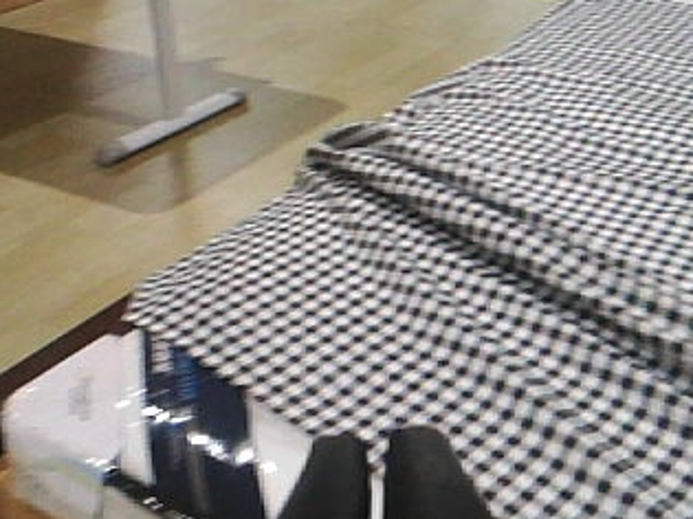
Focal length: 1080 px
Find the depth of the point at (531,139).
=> approx. 4.3 ft
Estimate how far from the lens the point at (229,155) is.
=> approx. 8.7 ft
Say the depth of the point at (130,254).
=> approx. 7.3 ft
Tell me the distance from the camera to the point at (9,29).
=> approx. 12.1 ft
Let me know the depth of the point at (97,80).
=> approx. 10.5 ft
